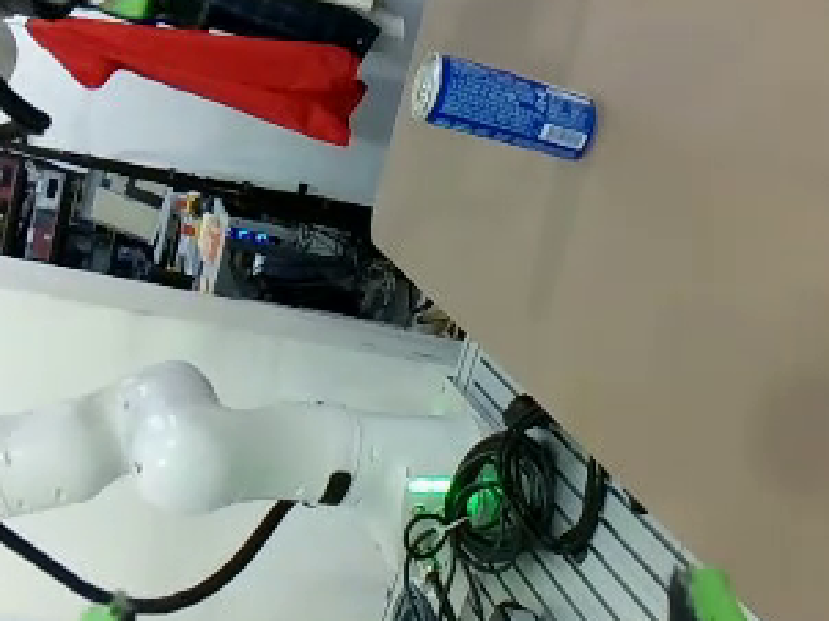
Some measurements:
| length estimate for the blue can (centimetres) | 13.9 |
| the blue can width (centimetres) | 4.9 |
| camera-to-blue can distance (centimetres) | 69.6 |
